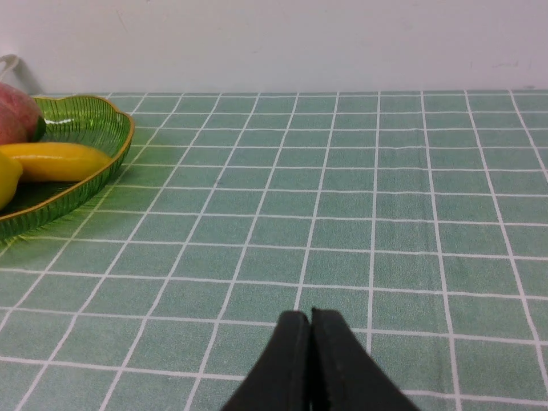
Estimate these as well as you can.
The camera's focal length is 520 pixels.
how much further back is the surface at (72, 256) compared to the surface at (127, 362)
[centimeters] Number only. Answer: 9
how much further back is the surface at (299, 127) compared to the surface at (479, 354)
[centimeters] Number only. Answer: 26
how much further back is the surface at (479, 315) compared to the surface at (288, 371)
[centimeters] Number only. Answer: 23
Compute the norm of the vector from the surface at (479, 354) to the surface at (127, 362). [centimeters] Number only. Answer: 21
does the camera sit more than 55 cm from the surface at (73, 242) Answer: no
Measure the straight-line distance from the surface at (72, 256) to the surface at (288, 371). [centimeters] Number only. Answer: 35
